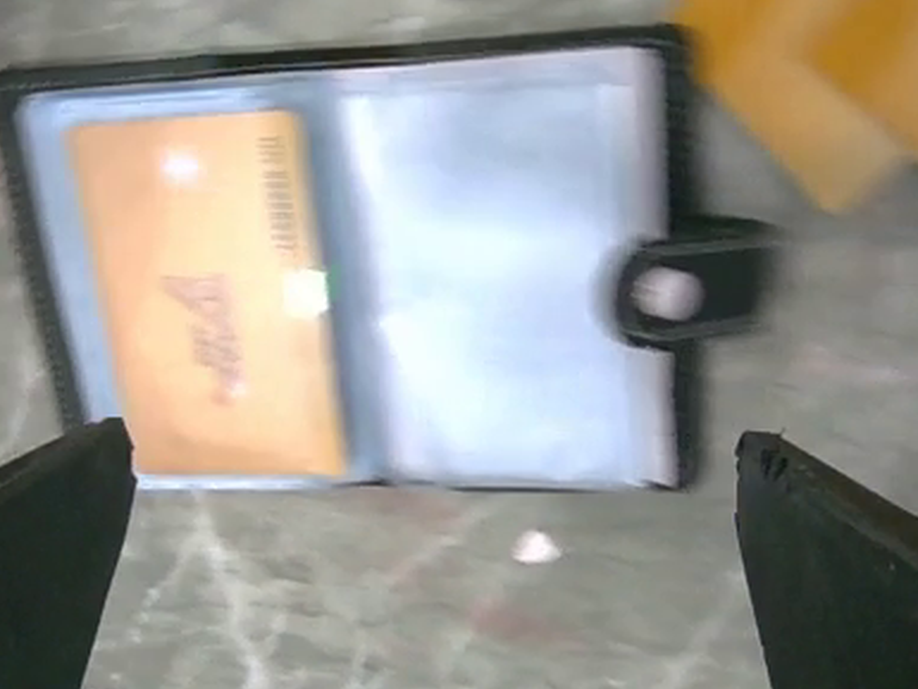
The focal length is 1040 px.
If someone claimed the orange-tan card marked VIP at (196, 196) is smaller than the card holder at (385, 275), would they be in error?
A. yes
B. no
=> B
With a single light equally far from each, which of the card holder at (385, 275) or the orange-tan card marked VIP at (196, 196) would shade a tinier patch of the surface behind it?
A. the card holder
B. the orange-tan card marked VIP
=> B
